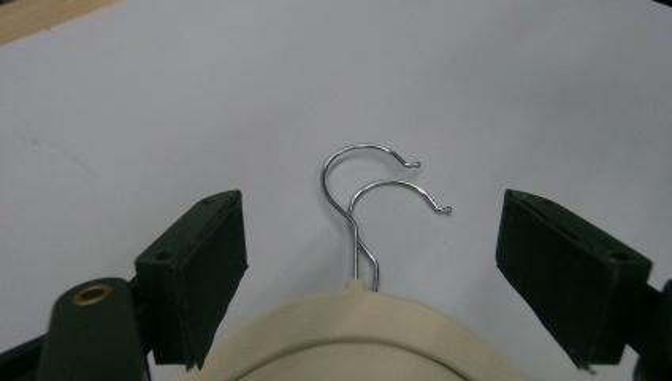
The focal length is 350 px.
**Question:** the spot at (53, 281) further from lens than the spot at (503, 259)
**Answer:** Yep

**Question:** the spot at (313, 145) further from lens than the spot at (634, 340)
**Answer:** Yep

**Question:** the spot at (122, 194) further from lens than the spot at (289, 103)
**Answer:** Nope

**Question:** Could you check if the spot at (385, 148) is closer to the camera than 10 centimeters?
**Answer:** Nope

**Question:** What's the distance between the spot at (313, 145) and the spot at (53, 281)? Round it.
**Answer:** 14 centimeters

